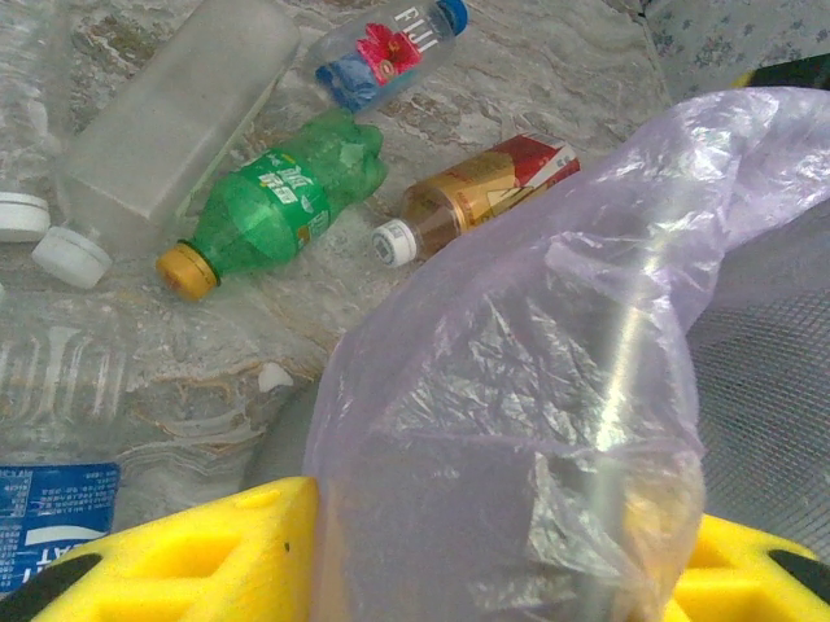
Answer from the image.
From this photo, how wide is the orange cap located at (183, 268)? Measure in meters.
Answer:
approximately 0.028 meters
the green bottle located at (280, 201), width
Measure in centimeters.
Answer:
approximately 5.5 centimeters
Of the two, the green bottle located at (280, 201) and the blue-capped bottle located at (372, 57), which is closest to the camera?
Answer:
the green bottle
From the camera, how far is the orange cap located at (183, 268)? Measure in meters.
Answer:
approximately 0.266 meters
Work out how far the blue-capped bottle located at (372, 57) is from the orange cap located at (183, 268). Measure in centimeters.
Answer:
approximately 19.6 centimeters
